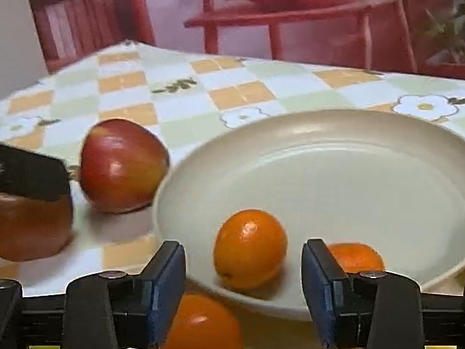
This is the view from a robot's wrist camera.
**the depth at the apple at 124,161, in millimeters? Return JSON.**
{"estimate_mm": 303}

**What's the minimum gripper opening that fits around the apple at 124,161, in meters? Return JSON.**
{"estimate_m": 0.054}

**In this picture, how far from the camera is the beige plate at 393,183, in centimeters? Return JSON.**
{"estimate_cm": 31.4}

